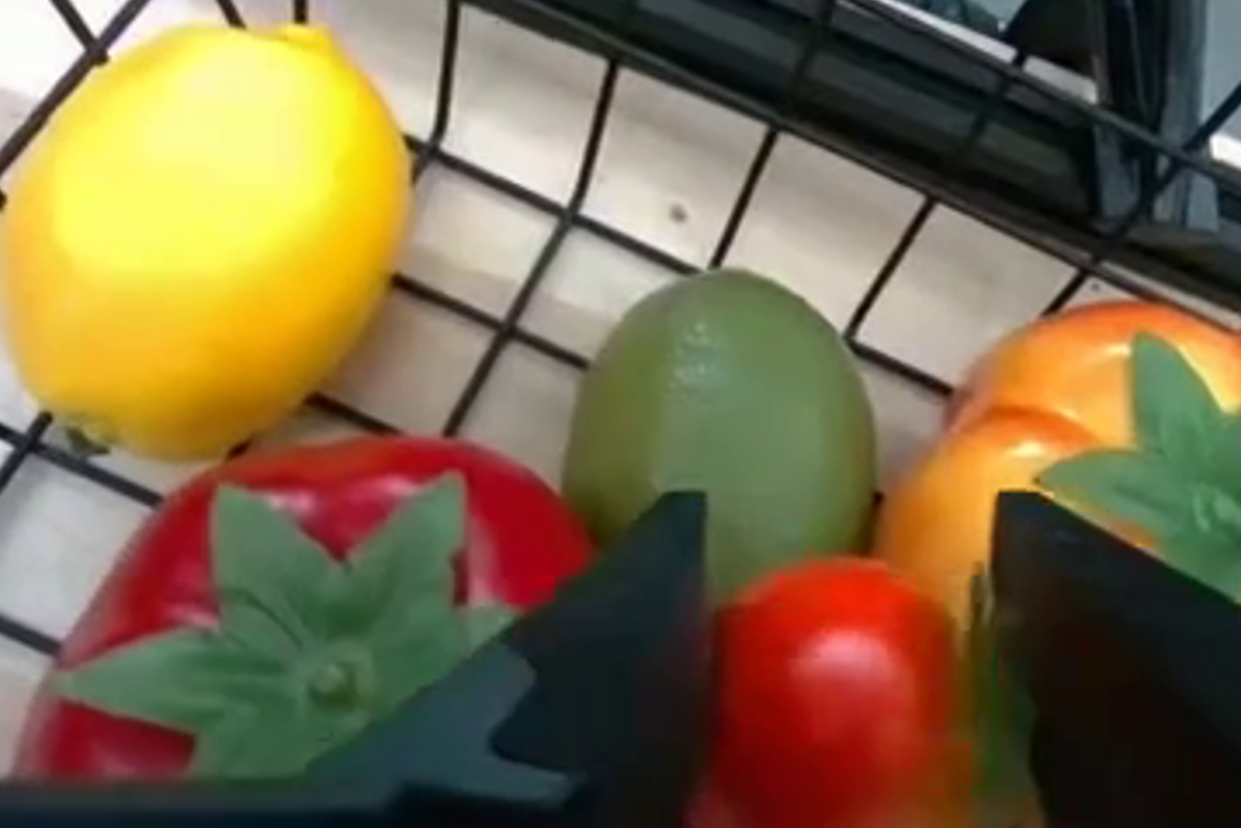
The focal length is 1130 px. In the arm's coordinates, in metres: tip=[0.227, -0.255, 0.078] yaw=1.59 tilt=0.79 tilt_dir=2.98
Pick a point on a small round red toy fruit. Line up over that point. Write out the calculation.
Small round red toy fruit: pixel (830, 732)
Where the gripper would land: (879, 552)
Error right in the picture ≈ -0.005 m
Error up in the picture ≈ -0.017 m
Picture right, in the arm's axes = (cos(yaw), sin(yaw)) = (cos(1.59), sin(1.59)) = (-0.019, 1.000)
Picture up, in the arm's axes = (-sin(yaw), cos(yaw)) = (-1.000, -0.019)
Move = error right × picture right + error up × picture up = -0.005 × (-0.019, 1.000) + (-0.017) × (-1.000, -0.019) = (0.017, -0.005) m
New position = tip + move = (0.227, -0.255) + (0.017, -0.005) = (0.244, -0.260) m
Distance to move = √(0.017² + (-0.005)²) = 0.018 m
Lined up to begin with (within 0.02 m)? 0.018 < 0.02, so yes
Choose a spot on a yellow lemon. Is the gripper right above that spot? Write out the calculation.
Yellow lemon: pixel (192, 230)
Where the gripper would land: (879, 552)
Error right in the picture ≈ -0.082 m
Error up in the picture ≈ 0.049 m
Picture right, in the arm's axes = (cos(yaw), sin(yaw)) = (cos(1.59), sin(1.59)) = (-0.019, 1.000)
Picture up, in the arm's axes = (-sin(yaw), cos(yaw)) = (-1.000, -0.019)
Move = error right × picture right + error up × picture up = -0.082 × (-0.019, 1.000) + 0.049 × (-1.000, -0.019) = (-0.047, -0.083) m
New position = tip + move = (0.227, -0.255) + (-0.047, -0.083) = (0.180, -0.338) m
Distance to move = √((-0.047)² + (-0.083)²) = 0.095 m
Lined up (within 0.02 m)? 0.095 ≥ 0.02, so no
